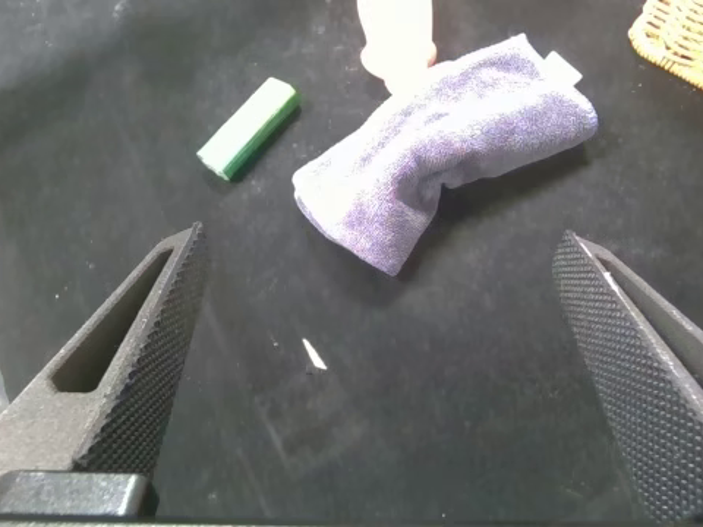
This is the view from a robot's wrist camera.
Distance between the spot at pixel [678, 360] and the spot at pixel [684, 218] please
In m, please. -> 0.212 metres.
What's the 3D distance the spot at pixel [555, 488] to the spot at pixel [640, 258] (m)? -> 0.124 metres.
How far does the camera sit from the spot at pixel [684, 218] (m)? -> 0.251 metres.
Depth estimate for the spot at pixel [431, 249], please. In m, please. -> 0.281 metres.
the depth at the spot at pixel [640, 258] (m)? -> 0.248 metres.
